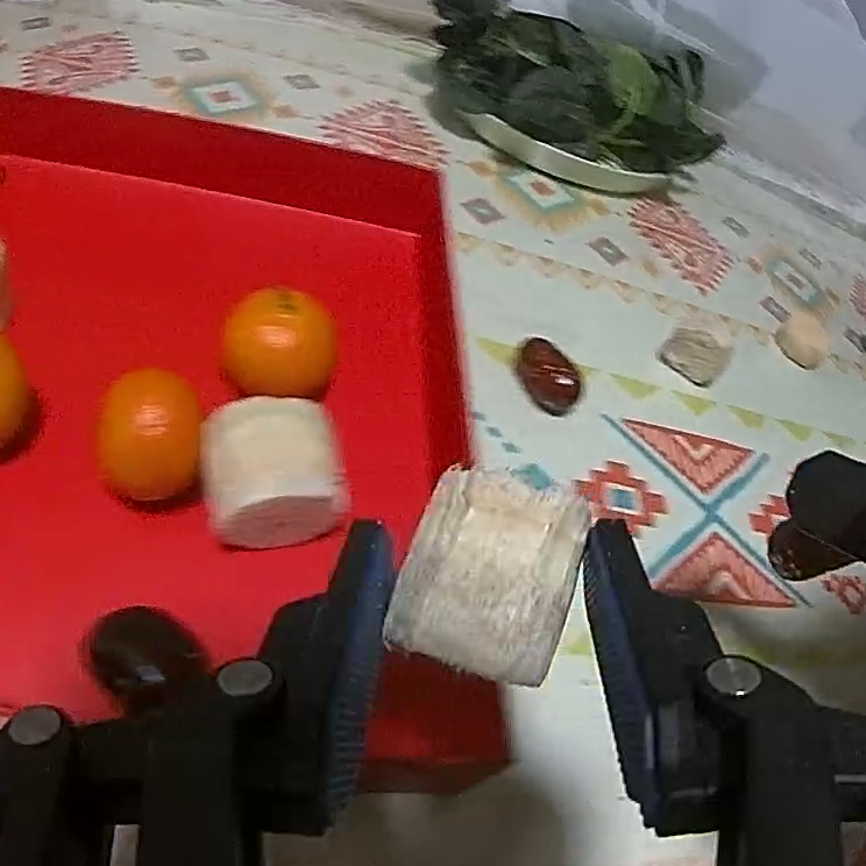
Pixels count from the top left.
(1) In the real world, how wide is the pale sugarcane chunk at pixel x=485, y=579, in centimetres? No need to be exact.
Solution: Approximately 3 cm.
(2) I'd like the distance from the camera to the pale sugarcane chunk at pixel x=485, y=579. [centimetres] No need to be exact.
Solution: Maybe 11 cm.
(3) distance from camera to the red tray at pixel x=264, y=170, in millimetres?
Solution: It's about 282 mm away.
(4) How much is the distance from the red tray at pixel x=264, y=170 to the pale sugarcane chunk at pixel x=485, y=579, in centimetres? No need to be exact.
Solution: My estimate is 23 cm.
